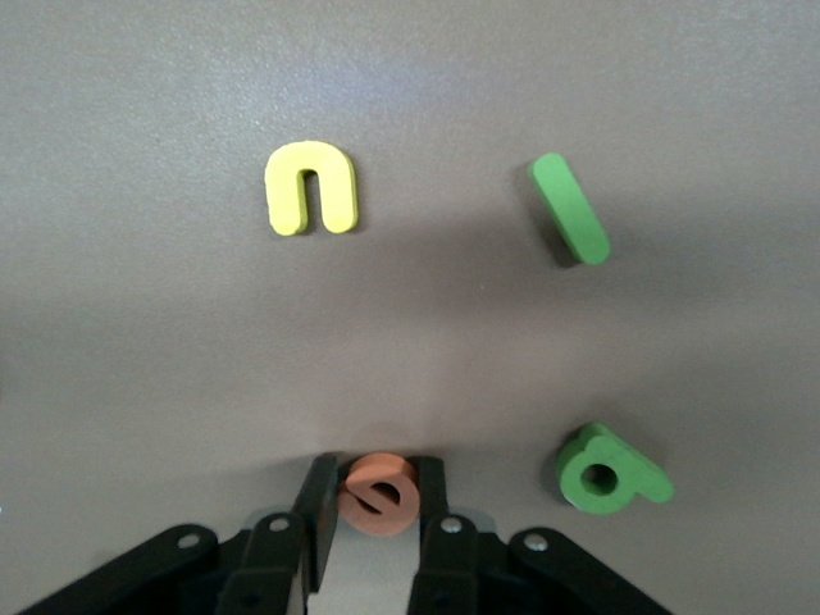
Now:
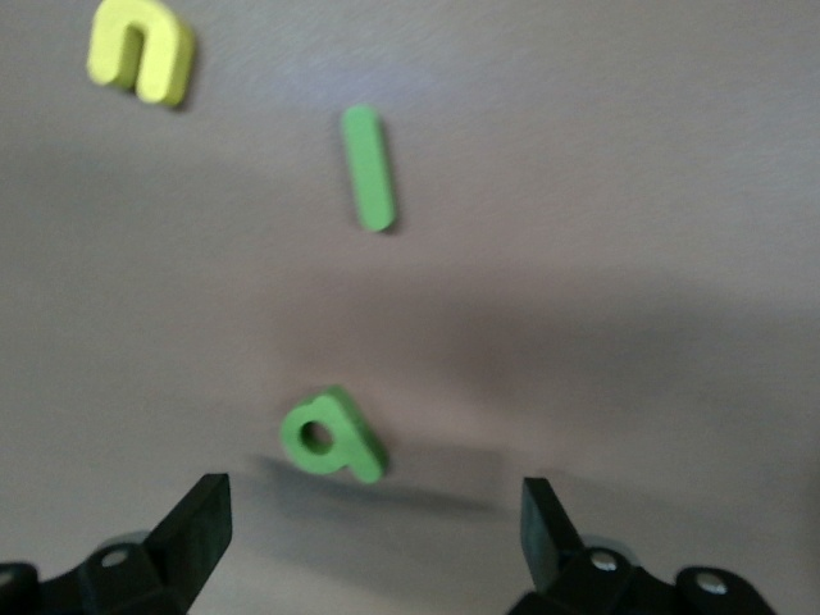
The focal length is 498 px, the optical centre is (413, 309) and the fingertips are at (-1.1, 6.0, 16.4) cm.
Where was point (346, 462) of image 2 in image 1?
[635, 490]
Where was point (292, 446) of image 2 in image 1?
[579, 496]
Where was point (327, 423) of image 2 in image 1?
[606, 461]
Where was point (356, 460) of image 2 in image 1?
[645, 484]
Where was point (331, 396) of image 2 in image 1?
[600, 435]
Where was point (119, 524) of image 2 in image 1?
out of view
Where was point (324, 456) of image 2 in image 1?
[613, 493]
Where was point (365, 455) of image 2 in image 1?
[653, 476]
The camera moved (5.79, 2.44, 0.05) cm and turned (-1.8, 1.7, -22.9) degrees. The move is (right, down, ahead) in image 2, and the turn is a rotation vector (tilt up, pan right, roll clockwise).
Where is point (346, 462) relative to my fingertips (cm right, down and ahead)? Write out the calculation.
Same point in image 1: (635, 490)
Lens distortion: small
Without the rotation = (635, 490) rotated by (1.8, -1.7, 22.9) degrees = (533, 538)
Disparity in x = 533 - 346 = 187 px
Pixels from centre = 533 - 413 = 120 px
Depth = (focal length * move right - pixels from centre * move ahead) / disparity = (498 * 5.79 - 120 * 0.05) / 187 = (2883.42 - 6) / 187 = 2877.42 / 187 = 15.4 cm
Right of the camera = (x - centre x) * depth / focal length = (346 - 413) * 15.4 / 498 = -2.1 cm
Down from the camera = (y - centre y) * depth / focal length = (462 - 309) * 15.4 / 498 = 4.7 cm
From the fingertips = (right, down, depth) - fingertips = (-2.1, 4.7, 15.4) - (-1.1, 6.0, 16.4) = (-1.0, -1.3, -1.0) cm
Is that point where the fingertips would close? maybe
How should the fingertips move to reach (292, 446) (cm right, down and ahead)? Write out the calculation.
Same point in image 1: (579, 496)
Lens distortion: small
Without the rotation = (579, 496) rotated by (1.8, -1.7, 22.9) degrees = (480, 523)
Disparity in x = 480 - 292 = 188 px
Pixels from centre = 480 - 413 = 67 px
Depth = (focal length * move right - pixels from centre * move ahead) / disparity = (498 * 5.79 - 67 * 0.05) / 188 = (2883.42 - 3.35) / 188 = 2880.07 / 188 = 15.3 cm
Right of the camera = (x - centre x) * depth / focal length = (292 - 413) * 15.3 / 498 = -3.7 cm
Down from the camera = (y - centre y) * depth / focal length = (446 - 309) * 15.3 / 498 = 4.2 cm
From the fingertips = (right, down, depth) - fingertips = (-3.7, 4.2, 15.3) - (-1.1, 6.0, 16.4) = (-2.6, -1.8, -1.1) cm
Is that point where the fingertips would close? no
